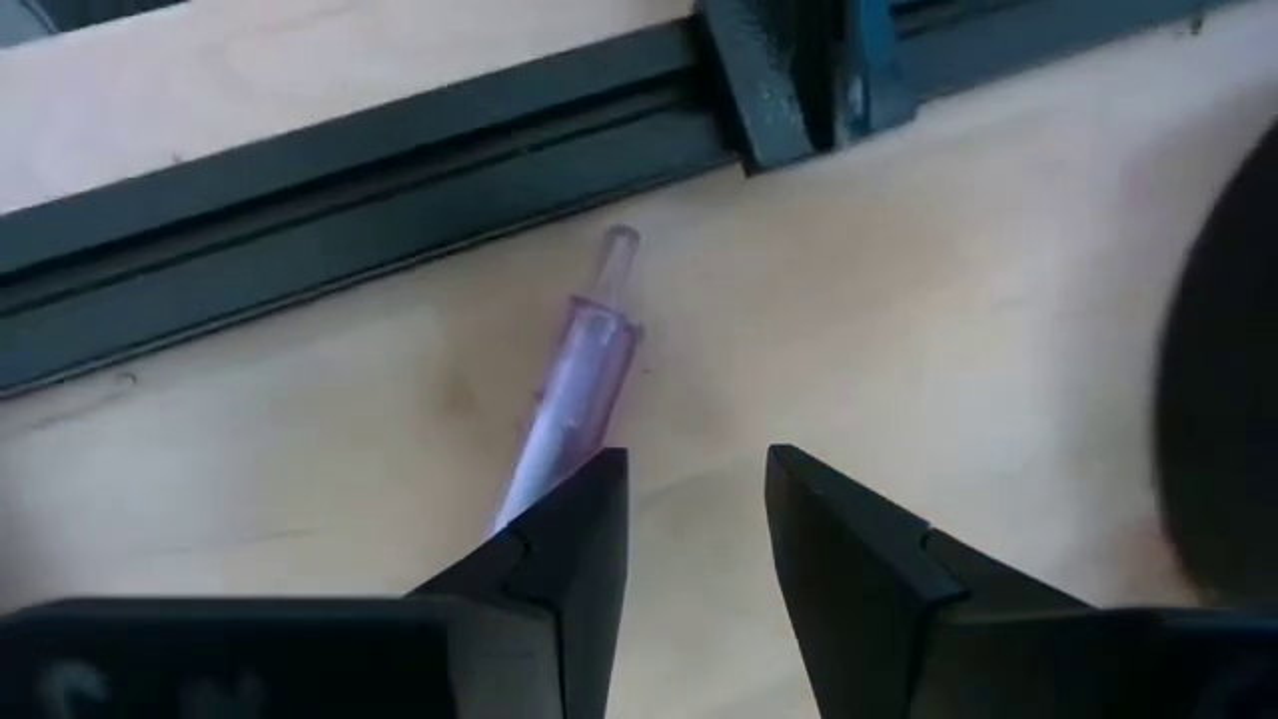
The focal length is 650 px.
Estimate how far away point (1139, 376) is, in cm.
12.7
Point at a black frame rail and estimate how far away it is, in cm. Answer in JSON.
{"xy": [400, 170], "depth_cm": 8.5}
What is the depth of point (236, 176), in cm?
8.0
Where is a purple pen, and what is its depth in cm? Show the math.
Pixel: (570, 390)
Endpoints: (547, 376), (615, 399)
Size in pixels = √((615 − 547)² + (399 − 376)²) = 72 px
Physical size ≈ 1.2 cm
Depth = focal length × physical size ÷ size in pixels = 650 × 1.2 ÷ 72 = 10.8 cm
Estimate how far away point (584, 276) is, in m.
0.11
